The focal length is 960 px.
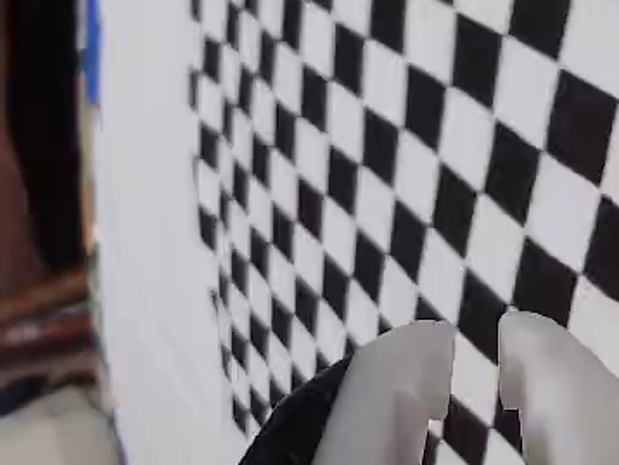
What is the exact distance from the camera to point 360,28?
267 mm

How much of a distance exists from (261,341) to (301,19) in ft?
0.473

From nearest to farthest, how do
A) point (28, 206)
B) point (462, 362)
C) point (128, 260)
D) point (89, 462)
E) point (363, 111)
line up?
point (462, 362) < point (363, 111) < point (128, 260) < point (28, 206) < point (89, 462)

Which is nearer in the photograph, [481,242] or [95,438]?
[481,242]

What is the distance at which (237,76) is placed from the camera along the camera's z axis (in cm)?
36.1

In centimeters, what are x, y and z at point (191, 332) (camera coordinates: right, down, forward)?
(-6.2, 5.2, 48.5)

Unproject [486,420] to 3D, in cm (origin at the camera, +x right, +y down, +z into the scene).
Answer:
(4.6, 5.0, 24.3)

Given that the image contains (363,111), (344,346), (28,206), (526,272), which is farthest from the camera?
(28,206)

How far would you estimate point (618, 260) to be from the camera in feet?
0.609

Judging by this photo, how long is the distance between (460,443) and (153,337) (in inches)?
13.34

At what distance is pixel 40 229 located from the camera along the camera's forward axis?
0.829 meters

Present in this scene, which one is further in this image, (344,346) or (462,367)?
(344,346)

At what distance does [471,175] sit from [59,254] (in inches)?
26.21

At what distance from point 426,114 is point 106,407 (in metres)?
0.612

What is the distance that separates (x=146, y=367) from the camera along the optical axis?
1.970 feet

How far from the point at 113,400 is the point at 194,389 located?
0.905 ft

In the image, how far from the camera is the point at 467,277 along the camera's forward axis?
239 mm

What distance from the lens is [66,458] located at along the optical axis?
51.79 inches

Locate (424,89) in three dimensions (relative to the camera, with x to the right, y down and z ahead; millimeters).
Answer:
(29, -37, 242)

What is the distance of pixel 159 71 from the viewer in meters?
0.457

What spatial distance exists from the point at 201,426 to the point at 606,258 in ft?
1.148

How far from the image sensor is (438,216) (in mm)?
247

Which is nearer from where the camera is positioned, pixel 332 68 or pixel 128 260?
pixel 332 68
